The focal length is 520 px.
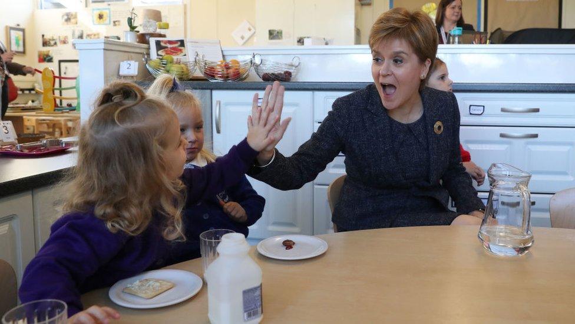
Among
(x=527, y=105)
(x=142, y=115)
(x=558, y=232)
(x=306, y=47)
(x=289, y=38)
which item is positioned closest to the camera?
(x=142, y=115)

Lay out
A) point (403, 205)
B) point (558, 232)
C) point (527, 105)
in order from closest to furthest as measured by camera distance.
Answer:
1. point (558, 232)
2. point (403, 205)
3. point (527, 105)

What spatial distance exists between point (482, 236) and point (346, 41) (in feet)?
14.9

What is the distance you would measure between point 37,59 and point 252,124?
6.90 meters

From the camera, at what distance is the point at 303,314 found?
723 millimetres

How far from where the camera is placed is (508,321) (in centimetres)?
71

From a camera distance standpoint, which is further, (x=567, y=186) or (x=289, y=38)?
(x=289, y=38)

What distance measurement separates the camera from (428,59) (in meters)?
1.64

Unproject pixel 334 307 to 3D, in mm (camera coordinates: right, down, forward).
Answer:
(68, 208, 743)

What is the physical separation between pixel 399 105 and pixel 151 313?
1125 millimetres

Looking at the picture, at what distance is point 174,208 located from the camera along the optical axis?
1.01 meters

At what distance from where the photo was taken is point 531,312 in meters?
0.74

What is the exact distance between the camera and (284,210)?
107 inches

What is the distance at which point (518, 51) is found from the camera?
275 cm

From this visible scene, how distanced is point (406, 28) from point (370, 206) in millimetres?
547

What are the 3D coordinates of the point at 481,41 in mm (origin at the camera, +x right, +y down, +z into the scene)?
(1096, -681, 2945)

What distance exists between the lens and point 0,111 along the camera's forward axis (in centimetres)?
383

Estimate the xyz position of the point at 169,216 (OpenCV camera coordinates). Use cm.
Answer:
(-23, 10, 99)

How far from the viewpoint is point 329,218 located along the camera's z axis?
266 centimetres

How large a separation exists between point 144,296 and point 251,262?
210 mm

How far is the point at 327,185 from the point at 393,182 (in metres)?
1.06

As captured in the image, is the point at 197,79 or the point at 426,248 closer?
the point at 426,248

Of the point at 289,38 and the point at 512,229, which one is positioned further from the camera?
the point at 289,38
